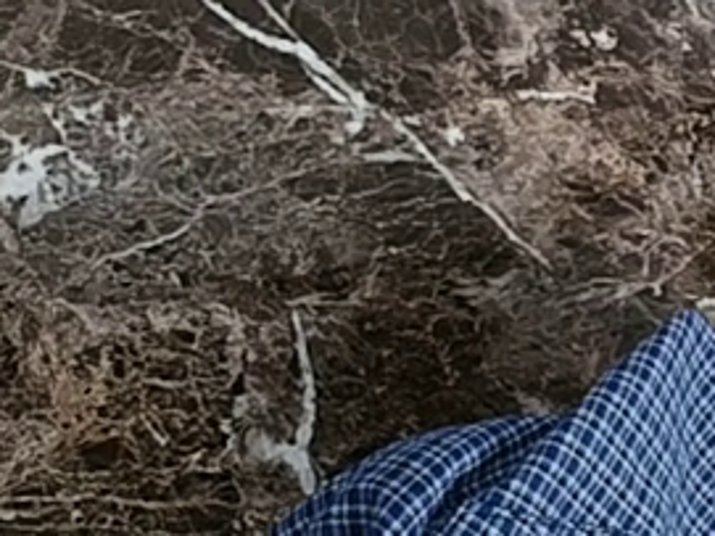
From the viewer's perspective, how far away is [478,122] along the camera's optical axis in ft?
1.148

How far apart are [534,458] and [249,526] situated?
9.0 centimetres

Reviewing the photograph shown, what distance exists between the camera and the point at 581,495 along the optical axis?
23.6cm

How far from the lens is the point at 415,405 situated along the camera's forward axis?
0.300 metres

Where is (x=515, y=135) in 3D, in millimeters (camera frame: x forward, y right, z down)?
(357, 63, -53)

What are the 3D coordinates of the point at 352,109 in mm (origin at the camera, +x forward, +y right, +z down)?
(327, -2, -57)

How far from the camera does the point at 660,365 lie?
0.834ft

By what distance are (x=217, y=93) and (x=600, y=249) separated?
16.3cm

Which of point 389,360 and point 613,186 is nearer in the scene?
point 389,360

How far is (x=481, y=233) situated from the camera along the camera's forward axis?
0.334m

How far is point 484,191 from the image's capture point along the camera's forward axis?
0.341 m

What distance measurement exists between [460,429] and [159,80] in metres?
0.153

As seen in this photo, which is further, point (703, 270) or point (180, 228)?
point (703, 270)

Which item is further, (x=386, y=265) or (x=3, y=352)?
(x=386, y=265)

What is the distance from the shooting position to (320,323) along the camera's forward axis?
11.65 inches

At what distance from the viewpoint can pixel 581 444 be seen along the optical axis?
0.772ft

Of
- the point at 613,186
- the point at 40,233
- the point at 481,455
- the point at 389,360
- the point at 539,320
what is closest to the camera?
the point at 481,455

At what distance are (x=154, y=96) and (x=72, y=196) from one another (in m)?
0.046

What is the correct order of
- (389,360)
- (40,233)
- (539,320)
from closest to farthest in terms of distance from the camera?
(40,233) → (389,360) → (539,320)

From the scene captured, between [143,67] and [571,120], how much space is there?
180 millimetres

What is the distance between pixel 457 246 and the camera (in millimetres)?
328

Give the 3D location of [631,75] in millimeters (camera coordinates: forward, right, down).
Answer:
(400, 126, -90)

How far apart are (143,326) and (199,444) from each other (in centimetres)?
3.9
